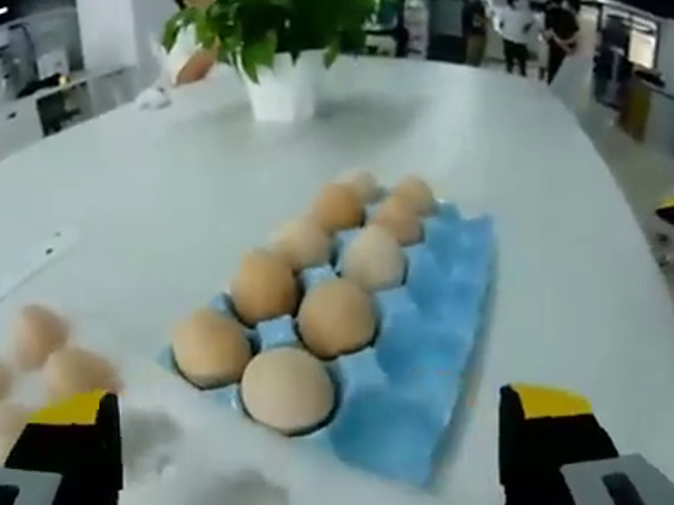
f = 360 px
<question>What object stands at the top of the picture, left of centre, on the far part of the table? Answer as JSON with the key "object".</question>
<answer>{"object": "potted plant"}</answer>
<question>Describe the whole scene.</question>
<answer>A blue tray partly filled with brown eggs sits on a large white table, with more eggs in a pale container at the lower left. A leafy green plant in a white pot stands farther back, and people are visible in the room behind. Yellow-tipped black gripper fingers show at the bottom corners.</answer>
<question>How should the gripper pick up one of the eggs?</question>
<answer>Gently, with a light, even grip.</answer>
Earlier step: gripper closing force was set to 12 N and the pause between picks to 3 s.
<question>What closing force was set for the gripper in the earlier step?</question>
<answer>12 N</answer>
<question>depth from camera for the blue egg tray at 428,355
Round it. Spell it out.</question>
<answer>Nineteen centimetres</answer>
